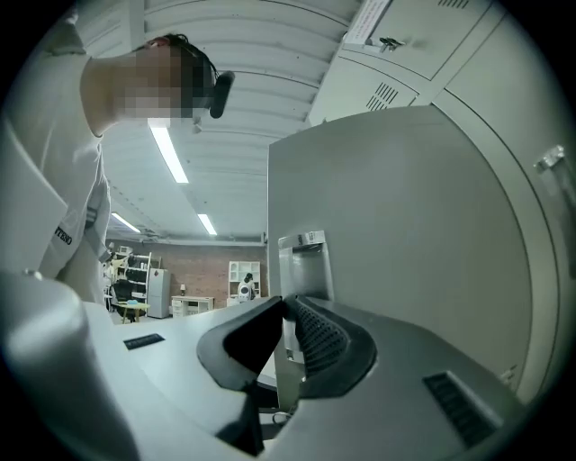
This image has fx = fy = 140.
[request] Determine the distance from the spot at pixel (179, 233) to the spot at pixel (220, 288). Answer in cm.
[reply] 220.4 centimetres
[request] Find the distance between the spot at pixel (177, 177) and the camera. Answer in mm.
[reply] 1454 millimetres
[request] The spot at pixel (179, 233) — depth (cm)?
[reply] 372.0 centimetres
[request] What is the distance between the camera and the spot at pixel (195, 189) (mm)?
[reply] 2233 millimetres
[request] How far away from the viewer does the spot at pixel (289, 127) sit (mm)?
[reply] 1439 millimetres
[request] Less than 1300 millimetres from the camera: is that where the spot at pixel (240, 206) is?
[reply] no
